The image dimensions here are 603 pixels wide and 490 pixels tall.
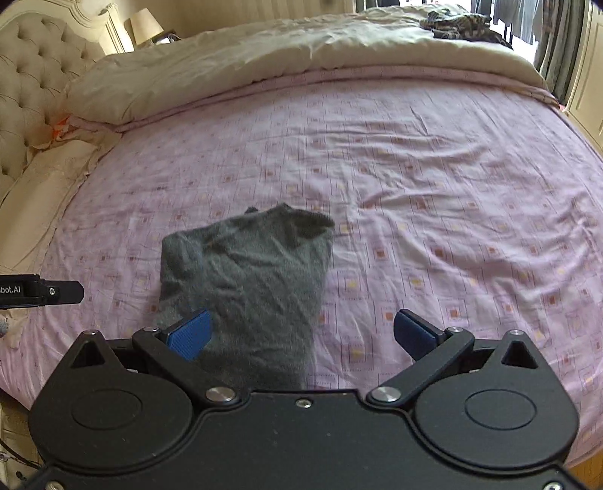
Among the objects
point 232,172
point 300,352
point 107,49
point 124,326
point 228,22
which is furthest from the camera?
point 228,22

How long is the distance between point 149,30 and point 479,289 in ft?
7.097

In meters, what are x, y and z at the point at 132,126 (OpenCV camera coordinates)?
(-0.584, -0.412, 0.754)

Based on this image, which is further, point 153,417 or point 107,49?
point 107,49

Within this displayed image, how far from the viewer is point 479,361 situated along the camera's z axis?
0.076 m

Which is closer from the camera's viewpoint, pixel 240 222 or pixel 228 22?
pixel 240 222

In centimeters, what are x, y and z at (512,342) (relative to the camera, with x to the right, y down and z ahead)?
(6.9, 3.1, 7.1)

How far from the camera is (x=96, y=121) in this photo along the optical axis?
28.11 inches

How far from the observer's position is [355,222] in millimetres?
399

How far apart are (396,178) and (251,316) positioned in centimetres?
31.7

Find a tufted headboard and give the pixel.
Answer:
[34, 83]

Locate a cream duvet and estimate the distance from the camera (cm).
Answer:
[286,49], 64.8 cm

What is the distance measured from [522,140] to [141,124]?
1087 mm

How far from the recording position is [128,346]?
0.258ft

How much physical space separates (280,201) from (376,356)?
0.903ft

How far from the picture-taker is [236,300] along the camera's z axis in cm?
30.9

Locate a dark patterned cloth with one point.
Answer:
(459, 26)

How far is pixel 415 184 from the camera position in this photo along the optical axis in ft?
1.391

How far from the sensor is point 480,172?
16.45 inches

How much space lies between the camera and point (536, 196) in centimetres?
36.9
